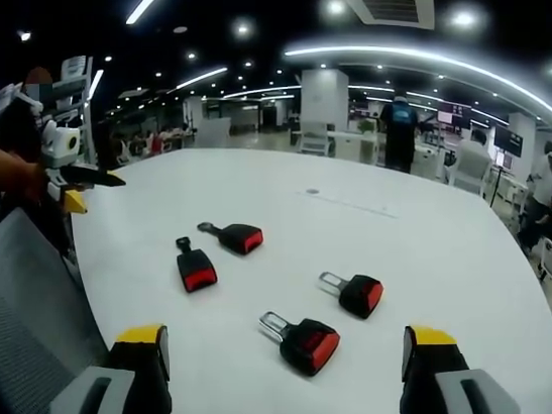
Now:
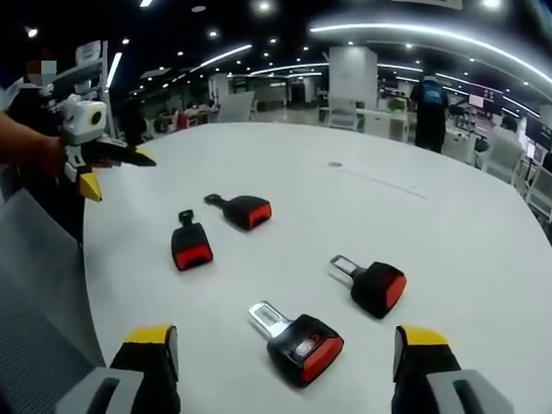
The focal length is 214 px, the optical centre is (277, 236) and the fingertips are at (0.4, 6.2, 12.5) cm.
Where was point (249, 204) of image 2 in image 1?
[243, 232]
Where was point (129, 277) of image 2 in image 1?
[137, 299]
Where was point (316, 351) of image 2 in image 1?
[320, 346]
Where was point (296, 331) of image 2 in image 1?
[302, 332]
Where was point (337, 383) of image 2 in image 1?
[338, 371]
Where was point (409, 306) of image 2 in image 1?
[387, 308]
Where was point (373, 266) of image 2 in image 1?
[355, 278]
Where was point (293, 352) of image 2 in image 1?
[303, 348]
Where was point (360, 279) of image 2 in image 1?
[346, 289]
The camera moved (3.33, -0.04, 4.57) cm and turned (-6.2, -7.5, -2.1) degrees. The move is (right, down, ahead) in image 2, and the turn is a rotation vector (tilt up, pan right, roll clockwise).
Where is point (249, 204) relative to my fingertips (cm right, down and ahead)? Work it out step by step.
Same point in image 1: (243, 232)
Lens distortion: small
With the camera's turn undone = (243, 232) rotated by (6.2, 7.5, 2.1) degrees = (272, 208)
Parallax in x = 272 - 249 = 23 px
Pixels from centre = 272 - 277 = -5 px
Depth = (focal length * move right - pixels from centre * move ahead) / parallax = (214 * 3.33 - (-5) * 4.57) / 23 = (712.62 - (-22.85)) / 23 = 735.47 / 23 = 32.0 cm
Right of the camera = (x - centre x) * depth / focal length = (249 - 277) * 32.0 / 214 = -4.2 cm
Down from the camera = (y - centre y) * depth / focal length = (204 - 236) * 32.0 / 214 = -4.8 cm
Offset = (right, down, depth) - fingertips = (-4.2, -4.8, 32.0) - (0.4, 6.2, 12.5) = (-4.6, -11.0, 19.5) cm
Is that point where the fingertips would close? no
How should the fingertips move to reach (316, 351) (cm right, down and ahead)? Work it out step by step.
Same point in image 1: (320, 346)
Lens distortion: noticeable, but triangulation still works here
With the camera's turn undone = (320, 346) rotated by (6.2, 7.5, 2.1) degrees = (344, 323)
Parallax in x = 344 - 316 = 28 px
Pixels from centre = 344 - 277 = 67 px
Depth = (focal length * move right - pixels from centre * move ahead) / parallax = (214 * 3.33 - 67 * 4.57) / 28 = (712.62 - 306.19) / 28 = 406.43 / 28 = 14.5 cm
Right of the camera ≈ 3.0 cm
Down from the camera ≈ 8.8 cm
Offset = (right, down, depth) - fingertips = (3.0, 8.8, 14.5) - (0.4, 6.2, 12.5) = (2.6, 2.6, 2.0) cm
Is that point where the fingertips would close? no
